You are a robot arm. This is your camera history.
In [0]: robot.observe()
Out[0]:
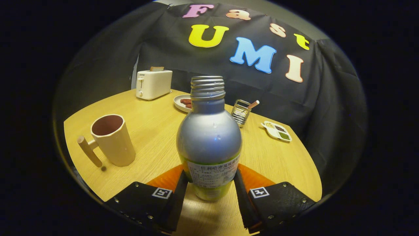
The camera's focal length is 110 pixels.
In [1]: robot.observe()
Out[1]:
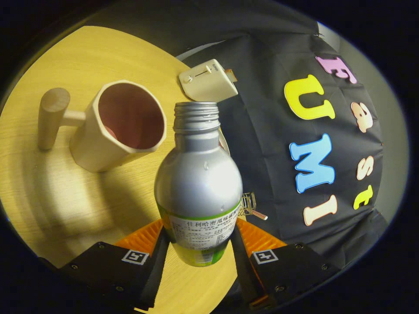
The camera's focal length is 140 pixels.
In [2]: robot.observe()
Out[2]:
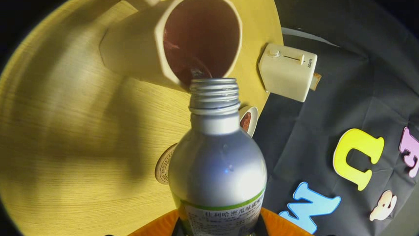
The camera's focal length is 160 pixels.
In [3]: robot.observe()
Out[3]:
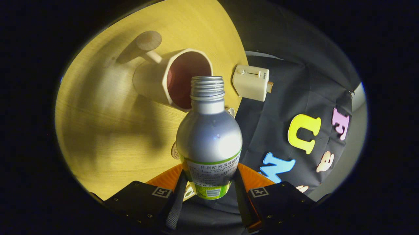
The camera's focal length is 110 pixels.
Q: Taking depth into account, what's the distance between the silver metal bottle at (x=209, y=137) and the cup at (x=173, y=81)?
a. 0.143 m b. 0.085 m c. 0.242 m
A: a
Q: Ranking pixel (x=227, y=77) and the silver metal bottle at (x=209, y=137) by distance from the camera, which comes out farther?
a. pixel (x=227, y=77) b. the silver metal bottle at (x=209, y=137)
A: a
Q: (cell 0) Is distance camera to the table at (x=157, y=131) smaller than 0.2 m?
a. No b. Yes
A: a
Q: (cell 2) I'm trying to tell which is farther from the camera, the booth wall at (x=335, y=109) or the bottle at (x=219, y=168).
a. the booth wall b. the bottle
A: a
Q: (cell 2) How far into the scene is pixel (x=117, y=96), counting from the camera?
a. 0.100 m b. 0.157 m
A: b
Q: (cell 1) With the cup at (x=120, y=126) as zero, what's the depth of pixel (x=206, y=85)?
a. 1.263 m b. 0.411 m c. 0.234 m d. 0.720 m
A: c
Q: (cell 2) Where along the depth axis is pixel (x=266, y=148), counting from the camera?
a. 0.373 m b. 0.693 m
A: b
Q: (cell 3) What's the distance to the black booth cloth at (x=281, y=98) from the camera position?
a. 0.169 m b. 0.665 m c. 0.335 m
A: b
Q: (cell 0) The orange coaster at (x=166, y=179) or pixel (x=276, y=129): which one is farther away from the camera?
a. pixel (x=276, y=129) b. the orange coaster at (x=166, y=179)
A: a
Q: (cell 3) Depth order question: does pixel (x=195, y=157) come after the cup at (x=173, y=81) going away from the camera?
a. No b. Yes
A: a
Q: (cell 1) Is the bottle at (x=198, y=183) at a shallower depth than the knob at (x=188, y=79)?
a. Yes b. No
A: a
